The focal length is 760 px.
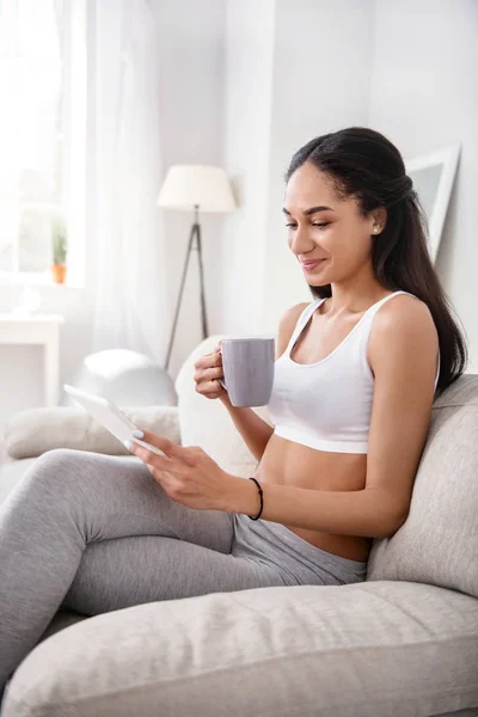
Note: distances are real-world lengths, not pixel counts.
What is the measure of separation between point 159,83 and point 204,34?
1.28ft

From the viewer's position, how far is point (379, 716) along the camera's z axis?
887 mm

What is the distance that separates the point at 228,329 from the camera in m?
4.39

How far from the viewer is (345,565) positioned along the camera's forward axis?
4.10 ft

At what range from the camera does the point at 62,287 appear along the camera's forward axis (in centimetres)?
426

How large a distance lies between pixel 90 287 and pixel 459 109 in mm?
2322

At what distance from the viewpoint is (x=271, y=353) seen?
3.71 feet

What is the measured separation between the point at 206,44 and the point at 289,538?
3.75m

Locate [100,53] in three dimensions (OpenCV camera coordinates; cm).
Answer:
(-73, -162, 402)

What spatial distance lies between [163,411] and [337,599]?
1.41 metres

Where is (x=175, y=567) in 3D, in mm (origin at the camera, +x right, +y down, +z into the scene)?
(-95, 310, 1128)

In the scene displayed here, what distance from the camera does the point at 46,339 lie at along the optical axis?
373 centimetres

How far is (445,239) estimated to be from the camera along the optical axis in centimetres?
276

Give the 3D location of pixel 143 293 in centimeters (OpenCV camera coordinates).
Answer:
(-53, -36, 422)

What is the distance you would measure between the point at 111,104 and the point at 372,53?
1408 mm

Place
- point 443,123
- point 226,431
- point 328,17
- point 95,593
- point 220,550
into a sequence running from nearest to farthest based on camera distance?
point 95,593 < point 220,550 < point 226,431 < point 443,123 < point 328,17

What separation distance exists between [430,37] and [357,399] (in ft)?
7.31

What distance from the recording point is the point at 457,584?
3.42ft

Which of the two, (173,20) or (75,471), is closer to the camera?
(75,471)

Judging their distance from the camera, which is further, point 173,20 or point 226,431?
point 173,20

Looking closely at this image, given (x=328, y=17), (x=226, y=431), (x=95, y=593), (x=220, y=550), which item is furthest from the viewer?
(x=328, y=17)

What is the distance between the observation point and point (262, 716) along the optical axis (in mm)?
838

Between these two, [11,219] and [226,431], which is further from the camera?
[11,219]
